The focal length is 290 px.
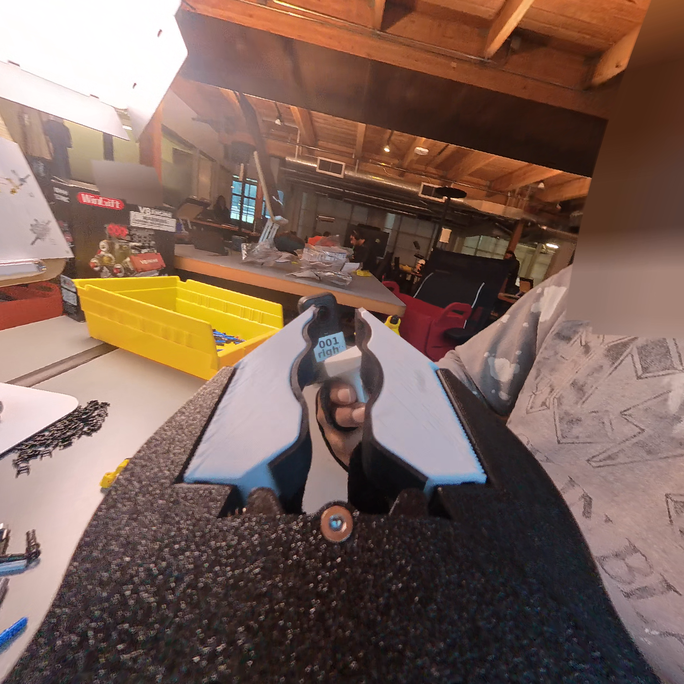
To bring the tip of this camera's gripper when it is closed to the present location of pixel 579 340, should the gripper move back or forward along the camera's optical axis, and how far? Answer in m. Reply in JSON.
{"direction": "forward", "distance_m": 0.139}

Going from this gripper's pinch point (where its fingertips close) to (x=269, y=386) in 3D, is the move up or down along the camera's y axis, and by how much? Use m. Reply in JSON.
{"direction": "down", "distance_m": 0.028}

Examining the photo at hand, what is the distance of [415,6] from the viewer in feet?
9.695

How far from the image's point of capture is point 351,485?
29.6 cm

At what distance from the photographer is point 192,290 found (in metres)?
0.661

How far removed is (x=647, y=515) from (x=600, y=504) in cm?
2.8

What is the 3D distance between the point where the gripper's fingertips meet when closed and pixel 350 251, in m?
0.714

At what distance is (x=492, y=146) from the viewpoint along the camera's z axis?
11.786ft

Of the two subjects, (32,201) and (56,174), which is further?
(56,174)

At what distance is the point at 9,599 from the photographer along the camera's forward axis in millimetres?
178

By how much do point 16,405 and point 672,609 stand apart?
0.581 metres

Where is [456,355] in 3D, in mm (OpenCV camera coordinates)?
(206, 25, 518)

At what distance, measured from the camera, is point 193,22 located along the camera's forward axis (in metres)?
3.147

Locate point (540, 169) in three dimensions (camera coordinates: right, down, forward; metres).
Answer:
(3.425, -2.977, 4.940)

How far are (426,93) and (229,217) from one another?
11.267 feet

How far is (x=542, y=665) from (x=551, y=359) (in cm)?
34.5

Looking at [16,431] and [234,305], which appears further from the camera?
[234,305]

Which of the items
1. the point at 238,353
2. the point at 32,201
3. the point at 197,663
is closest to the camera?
the point at 197,663

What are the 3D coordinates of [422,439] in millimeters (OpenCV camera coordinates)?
(20, 25, 72)

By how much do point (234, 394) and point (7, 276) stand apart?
34.1 centimetres

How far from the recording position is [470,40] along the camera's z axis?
3.060 m

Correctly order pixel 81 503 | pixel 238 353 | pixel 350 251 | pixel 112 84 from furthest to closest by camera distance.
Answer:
1. pixel 350 251
2. pixel 112 84
3. pixel 238 353
4. pixel 81 503

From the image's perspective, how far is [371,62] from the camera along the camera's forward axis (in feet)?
10.754

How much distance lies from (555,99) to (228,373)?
4.811 metres

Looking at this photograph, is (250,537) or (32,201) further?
(32,201)

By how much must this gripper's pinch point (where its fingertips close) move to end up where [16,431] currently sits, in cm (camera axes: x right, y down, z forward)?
(-32.9, 10.5, 13.7)

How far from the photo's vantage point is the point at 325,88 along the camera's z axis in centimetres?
346.4
